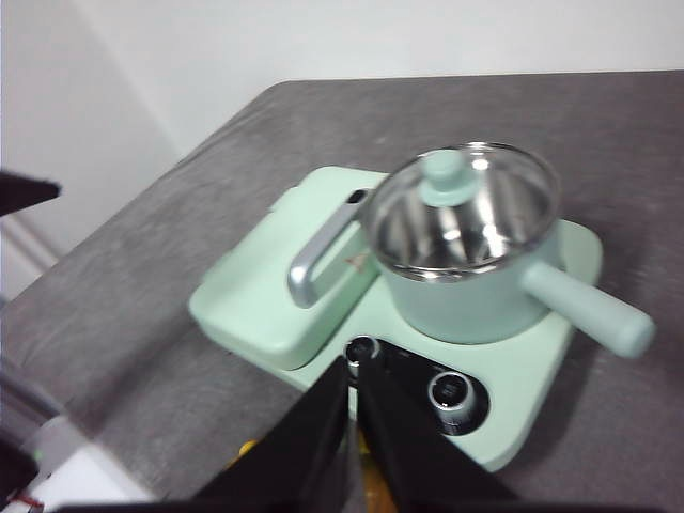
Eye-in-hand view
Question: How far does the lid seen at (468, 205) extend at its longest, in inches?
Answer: 6.1 in

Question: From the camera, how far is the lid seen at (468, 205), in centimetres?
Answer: 38.5 cm

